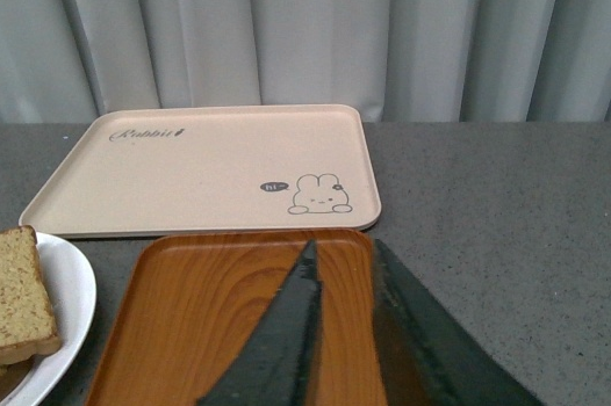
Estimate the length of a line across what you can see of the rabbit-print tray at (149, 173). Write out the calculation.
Actual size ≈ 37.8 cm
Opposite edges: (51, 177), (371, 164)
Size in pixels = √((371 - 51)² + (177 - 164)²) = 320 px
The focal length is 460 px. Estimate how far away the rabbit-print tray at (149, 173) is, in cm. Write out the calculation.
Distance = focal length × actual size / size in pixels = 460 × 37.8 / 320 = 54.3 cm
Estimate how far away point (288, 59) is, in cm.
63.4
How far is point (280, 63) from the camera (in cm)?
63.8
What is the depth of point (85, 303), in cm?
35.5
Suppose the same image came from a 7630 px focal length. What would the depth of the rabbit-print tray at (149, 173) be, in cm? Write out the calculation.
Distance = focal length × actual size / size in pixels = 7630 × 37.8 / 320 = 901.3 cm
